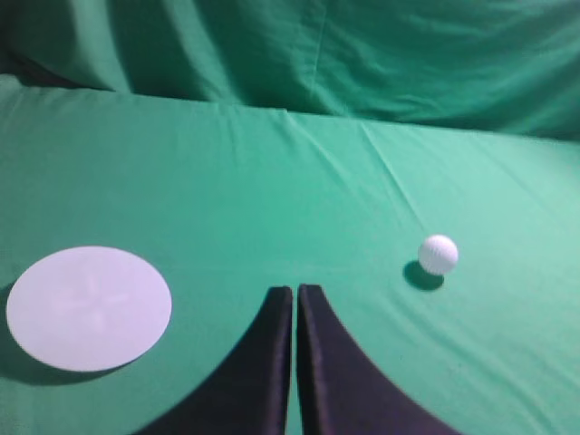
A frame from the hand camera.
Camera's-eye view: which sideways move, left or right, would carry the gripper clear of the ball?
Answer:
Left
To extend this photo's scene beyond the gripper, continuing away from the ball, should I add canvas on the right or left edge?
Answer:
Left
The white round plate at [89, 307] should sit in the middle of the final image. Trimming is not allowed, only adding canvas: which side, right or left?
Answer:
Left
